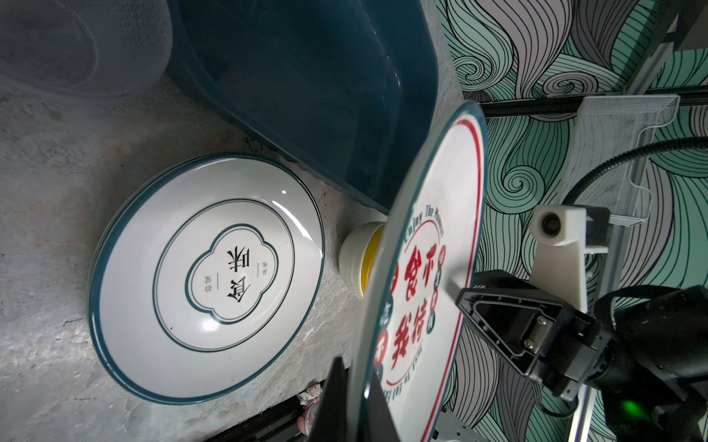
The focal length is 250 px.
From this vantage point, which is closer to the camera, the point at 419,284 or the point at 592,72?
the point at 419,284

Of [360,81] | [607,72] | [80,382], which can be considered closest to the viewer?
[80,382]

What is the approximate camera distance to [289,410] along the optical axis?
0.351 metres

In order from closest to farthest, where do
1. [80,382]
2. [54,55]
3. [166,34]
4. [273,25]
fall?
[166,34] < [54,55] < [80,382] < [273,25]

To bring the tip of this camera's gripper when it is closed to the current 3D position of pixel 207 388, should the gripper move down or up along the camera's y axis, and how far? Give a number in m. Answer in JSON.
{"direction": "down", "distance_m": 0.077}

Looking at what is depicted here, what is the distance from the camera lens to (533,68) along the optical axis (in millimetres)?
634

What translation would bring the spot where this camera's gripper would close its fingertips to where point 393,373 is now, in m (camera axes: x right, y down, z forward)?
(0.026, 0.025, 0.044)

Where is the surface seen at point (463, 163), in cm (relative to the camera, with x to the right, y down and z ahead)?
(6.7, -3.5, 14.5)

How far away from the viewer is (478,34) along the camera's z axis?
0.584m

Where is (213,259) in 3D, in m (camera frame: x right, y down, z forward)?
(-0.116, 0.025, 0.213)

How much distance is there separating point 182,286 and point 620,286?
0.869 metres

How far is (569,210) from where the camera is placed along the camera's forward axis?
209mm

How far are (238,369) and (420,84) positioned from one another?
1.461 feet

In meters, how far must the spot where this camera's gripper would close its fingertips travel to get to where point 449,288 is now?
0.144

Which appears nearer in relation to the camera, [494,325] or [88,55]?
[88,55]

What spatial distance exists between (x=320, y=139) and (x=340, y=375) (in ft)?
0.899

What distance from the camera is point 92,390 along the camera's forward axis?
0.579 feet

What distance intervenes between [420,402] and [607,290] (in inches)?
27.73

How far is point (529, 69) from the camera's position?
25.06 inches

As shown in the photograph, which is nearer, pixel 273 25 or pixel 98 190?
pixel 98 190

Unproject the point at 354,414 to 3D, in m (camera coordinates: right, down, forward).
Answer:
(0.001, 0.047, 0.066)

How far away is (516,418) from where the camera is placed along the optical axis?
0.659 metres

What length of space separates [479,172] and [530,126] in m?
0.781

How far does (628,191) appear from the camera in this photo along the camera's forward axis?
56.2cm

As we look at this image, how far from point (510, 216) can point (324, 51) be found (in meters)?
0.700

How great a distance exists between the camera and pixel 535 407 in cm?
64.0

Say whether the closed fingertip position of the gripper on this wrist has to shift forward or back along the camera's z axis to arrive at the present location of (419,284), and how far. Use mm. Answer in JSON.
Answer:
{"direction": "forward", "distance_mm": 53}
